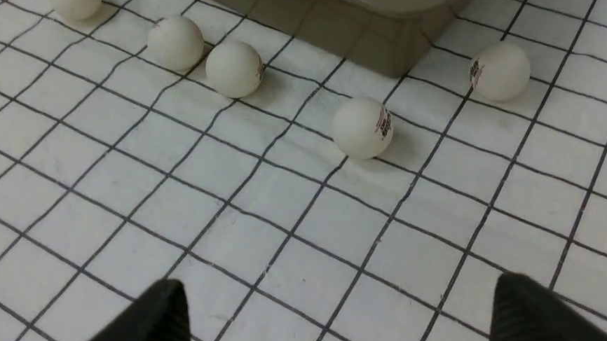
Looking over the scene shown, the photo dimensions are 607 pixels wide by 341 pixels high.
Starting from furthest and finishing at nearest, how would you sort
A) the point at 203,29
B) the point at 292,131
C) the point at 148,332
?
the point at 203,29 → the point at 292,131 → the point at 148,332

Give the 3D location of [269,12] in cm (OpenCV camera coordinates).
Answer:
(-2.6, -12.1, 48.3)

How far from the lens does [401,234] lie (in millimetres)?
377

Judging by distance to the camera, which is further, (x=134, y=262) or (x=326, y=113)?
(x=326, y=113)

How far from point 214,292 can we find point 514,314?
0.905 ft

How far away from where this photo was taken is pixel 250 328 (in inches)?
13.73

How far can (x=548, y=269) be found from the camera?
1.172 feet

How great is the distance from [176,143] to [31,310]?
0.136 m

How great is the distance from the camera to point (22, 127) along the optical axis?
17.77 inches

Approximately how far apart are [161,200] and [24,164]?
0.337ft

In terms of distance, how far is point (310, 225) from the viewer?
0.385 m

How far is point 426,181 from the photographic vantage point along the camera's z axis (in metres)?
0.400

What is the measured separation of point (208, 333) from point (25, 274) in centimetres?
11.8

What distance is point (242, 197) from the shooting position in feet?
1.318

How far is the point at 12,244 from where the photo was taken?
15.42 inches

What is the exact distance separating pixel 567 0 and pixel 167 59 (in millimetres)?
317

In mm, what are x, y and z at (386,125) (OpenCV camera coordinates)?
(52, -28, 393)

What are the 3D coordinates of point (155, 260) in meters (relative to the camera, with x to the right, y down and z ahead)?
(-0.087, 0.053, 0.378)

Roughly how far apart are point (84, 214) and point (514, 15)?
0.350 meters

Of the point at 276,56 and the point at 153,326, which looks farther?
the point at 276,56

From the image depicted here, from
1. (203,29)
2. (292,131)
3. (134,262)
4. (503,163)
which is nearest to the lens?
(134,262)

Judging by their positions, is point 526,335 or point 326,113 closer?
point 526,335

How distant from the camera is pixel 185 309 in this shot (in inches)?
4.52
